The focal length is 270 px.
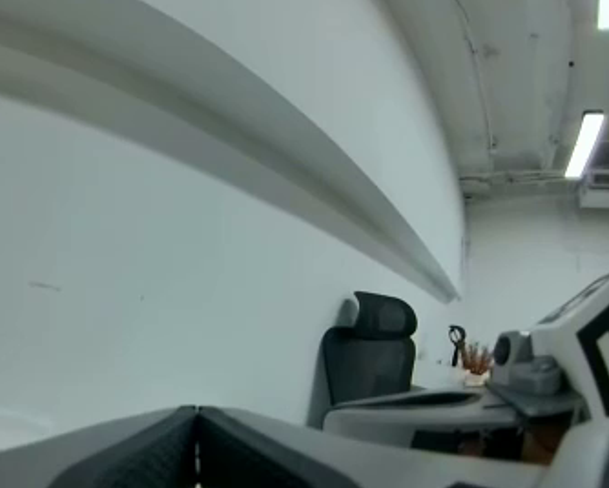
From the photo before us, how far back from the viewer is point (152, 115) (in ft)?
1.47

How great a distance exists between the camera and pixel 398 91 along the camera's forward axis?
1337mm

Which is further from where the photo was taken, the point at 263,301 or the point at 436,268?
the point at 436,268

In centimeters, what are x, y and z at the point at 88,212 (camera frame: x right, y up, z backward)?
(-33.5, 6.1, -34.6)

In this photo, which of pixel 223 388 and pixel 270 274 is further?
pixel 270 274

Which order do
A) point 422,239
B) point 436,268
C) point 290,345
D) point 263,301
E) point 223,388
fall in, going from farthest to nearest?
point 436,268
point 422,239
point 290,345
point 263,301
point 223,388

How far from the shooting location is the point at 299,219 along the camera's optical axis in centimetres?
83.4

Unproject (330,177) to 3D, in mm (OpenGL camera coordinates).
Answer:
(86, 206, -889)

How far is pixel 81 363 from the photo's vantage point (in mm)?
317

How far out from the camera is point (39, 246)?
0.28m

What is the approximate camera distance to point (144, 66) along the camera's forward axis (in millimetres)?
412

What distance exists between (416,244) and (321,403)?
999mm

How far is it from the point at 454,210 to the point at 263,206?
287.3cm

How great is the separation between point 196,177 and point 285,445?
21.40 inches

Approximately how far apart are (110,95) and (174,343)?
49.2cm

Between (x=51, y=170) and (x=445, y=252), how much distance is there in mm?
2513

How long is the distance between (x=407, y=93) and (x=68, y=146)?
65.34 inches

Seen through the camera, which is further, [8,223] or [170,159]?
[170,159]

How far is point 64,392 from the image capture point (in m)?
0.29

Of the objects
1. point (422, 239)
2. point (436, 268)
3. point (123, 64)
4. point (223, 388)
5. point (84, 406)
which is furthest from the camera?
point (436, 268)

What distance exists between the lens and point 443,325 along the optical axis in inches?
139.85

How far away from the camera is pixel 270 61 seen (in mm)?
507

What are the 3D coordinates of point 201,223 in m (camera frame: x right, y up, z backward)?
(-0.207, 0.046, -0.538)
